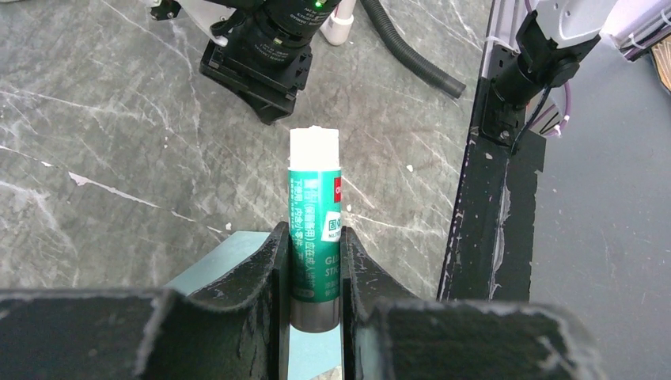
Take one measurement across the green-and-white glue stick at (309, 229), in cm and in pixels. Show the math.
Physical span: about 1.7 cm
Opposite edges: (290, 229), (340, 229)
Apparent span = 340 - 290 = 50 px
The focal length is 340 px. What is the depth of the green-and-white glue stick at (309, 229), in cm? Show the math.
Distance from the camera = focal length * physical span / apparent span = 340 * 1.7 / 50 = 11.6 cm
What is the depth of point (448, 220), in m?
0.447
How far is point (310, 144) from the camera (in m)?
0.113
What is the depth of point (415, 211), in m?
0.441
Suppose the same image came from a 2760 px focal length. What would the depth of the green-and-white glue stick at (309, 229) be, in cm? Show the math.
Distance from the camera = focal length * physical span / apparent span = 2760 * 1.7 / 50 = 93.8 cm
